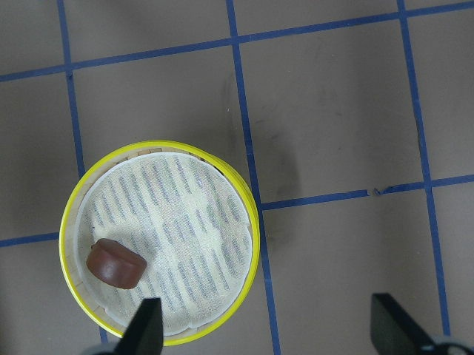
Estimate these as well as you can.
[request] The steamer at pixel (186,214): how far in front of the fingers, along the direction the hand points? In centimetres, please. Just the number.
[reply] 24.2
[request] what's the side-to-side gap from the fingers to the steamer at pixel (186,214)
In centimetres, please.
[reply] 7.4 to the left
